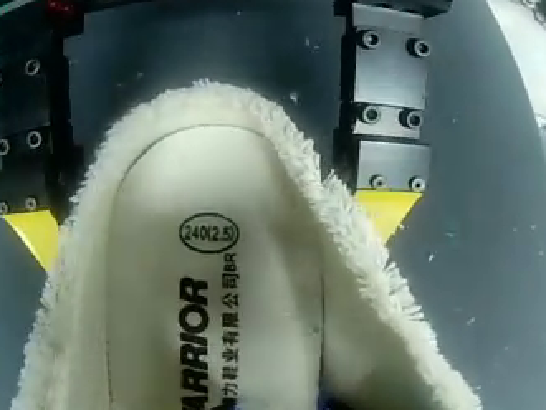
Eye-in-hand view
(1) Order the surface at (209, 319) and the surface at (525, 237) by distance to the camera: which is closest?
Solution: The surface at (209, 319)
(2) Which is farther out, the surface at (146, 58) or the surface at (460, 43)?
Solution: The surface at (460, 43)
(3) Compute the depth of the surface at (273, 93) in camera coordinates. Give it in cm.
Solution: 16.4 cm
